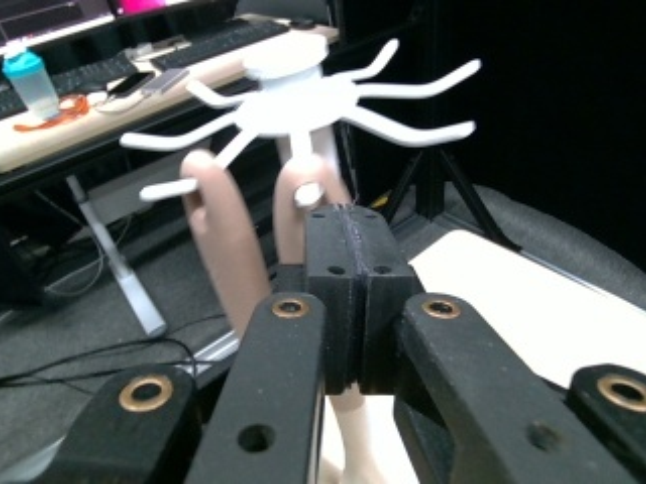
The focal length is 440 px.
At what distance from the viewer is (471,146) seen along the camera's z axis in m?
1.74

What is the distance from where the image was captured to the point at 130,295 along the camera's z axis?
1.63 metres

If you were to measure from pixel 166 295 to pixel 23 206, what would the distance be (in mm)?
767

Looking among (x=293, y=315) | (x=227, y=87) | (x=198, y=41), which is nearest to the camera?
(x=293, y=315)

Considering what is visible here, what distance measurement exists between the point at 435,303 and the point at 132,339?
1619 mm

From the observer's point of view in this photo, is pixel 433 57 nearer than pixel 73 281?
Yes

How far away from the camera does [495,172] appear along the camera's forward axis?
1715 millimetres

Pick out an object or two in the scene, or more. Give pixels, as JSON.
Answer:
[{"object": "spatula", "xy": [227, 243]}]

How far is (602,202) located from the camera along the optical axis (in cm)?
140.5

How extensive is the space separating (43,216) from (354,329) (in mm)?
2141

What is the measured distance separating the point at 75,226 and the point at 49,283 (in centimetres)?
26.9

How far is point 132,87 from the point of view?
1.20 meters

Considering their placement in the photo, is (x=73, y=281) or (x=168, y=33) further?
(x=73, y=281)

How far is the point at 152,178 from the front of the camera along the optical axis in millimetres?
1663

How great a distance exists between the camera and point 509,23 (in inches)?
52.11

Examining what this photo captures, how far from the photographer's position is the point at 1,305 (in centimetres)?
158.9

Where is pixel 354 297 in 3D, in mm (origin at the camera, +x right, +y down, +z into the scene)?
(6, 11, 88)

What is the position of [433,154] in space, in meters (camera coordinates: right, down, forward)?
(0.408, -0.328, 1.648)
